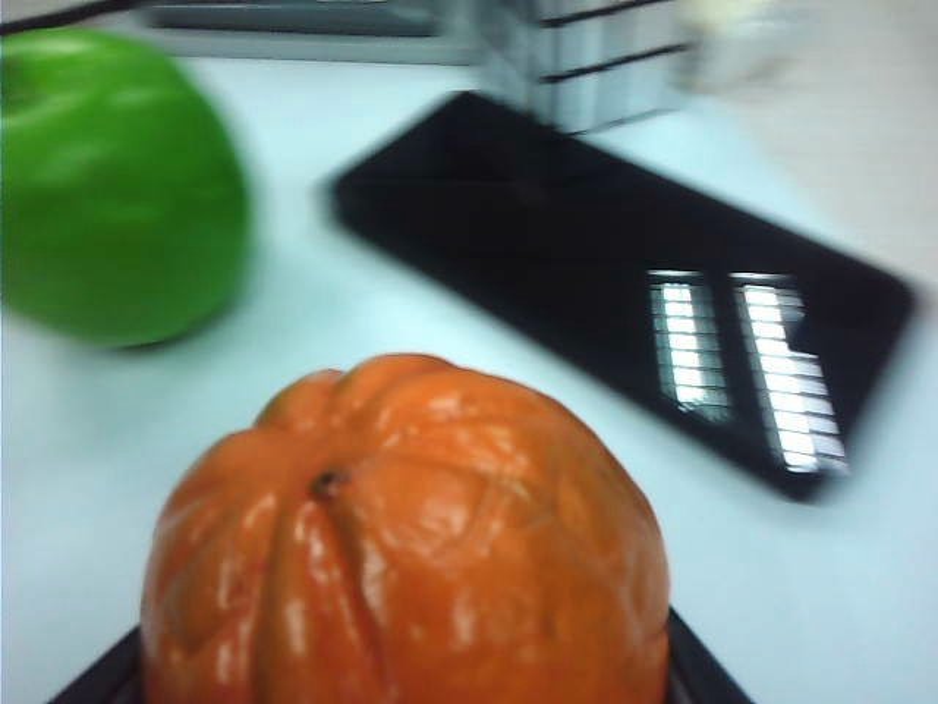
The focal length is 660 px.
Query: how long is the black phone actually, not in the image
(Unit: centimeters)
Result: 16
Query: Find the distance between the black phone and the camera. (Unit: centimeters)
Result: 19
